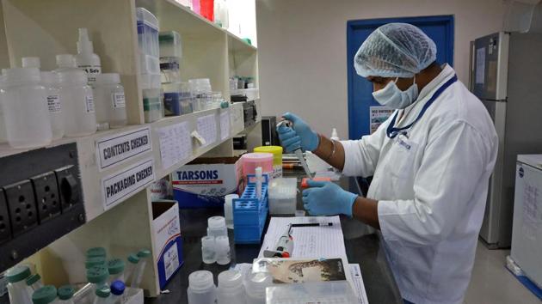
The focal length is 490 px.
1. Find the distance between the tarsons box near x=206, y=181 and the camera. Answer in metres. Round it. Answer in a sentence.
Its depth is about 1.8 metres.
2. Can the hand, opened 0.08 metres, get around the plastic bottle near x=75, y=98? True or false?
True.
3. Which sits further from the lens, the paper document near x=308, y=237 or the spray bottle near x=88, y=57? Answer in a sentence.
The paper document is more distant.
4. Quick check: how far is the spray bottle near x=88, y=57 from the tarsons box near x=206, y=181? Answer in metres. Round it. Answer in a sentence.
I'd say 0.8 metres.
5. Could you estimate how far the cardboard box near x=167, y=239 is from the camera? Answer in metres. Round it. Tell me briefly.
About 1.2 metres from the camera.
